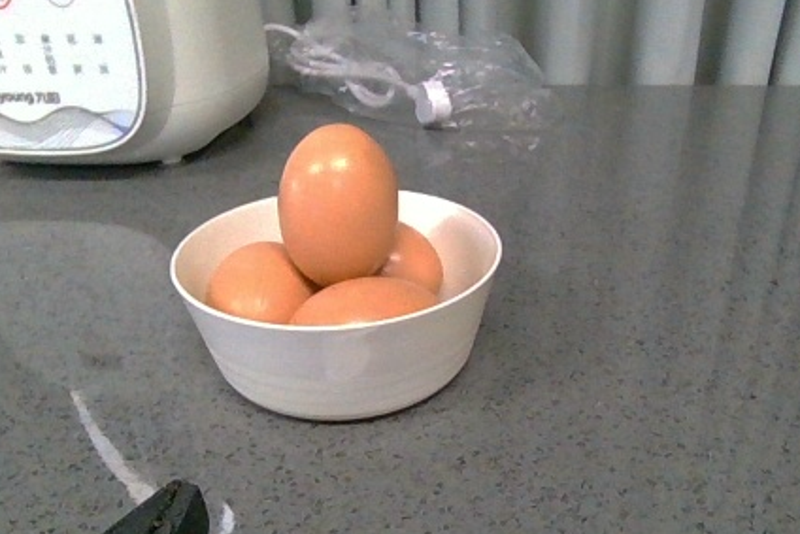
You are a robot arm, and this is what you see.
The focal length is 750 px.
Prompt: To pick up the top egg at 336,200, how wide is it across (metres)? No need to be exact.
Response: 0.04 metres

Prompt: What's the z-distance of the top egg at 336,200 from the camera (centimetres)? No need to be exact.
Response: 25 centimetres

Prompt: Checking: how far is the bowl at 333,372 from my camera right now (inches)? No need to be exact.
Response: 9 inches

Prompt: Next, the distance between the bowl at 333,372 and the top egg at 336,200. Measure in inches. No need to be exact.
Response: 2 inches

